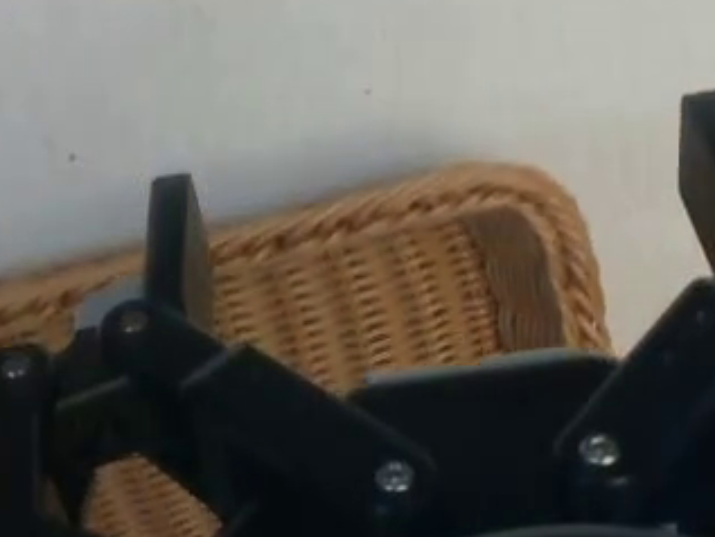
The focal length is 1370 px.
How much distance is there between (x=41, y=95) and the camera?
484mm

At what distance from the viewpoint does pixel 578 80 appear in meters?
0.502

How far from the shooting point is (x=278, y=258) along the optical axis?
0.451 m

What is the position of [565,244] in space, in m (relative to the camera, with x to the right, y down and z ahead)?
(0.069, -0.008, 0.464)

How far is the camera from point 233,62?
486 millimetres

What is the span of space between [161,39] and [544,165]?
0.148m

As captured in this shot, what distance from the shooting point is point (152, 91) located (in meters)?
0.487

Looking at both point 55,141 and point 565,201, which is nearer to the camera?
point 565,201

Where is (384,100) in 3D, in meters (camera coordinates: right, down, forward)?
(0.009, -0.060, 0.498)

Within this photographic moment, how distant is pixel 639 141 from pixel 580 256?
0.230 ft

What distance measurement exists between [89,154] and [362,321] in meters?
0.121

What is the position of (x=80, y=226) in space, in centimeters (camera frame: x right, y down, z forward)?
(-10.3, -1.6, 50.7)

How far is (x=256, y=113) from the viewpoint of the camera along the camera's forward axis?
0.495m

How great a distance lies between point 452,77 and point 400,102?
0.020 metres

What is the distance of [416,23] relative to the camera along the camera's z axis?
48.7cm

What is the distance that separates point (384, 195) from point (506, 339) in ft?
0.354

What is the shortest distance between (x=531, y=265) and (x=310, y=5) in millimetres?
118

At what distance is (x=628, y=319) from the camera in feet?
1.794

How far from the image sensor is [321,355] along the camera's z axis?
1.737 feet

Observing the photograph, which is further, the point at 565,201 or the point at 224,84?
the point at 224,84
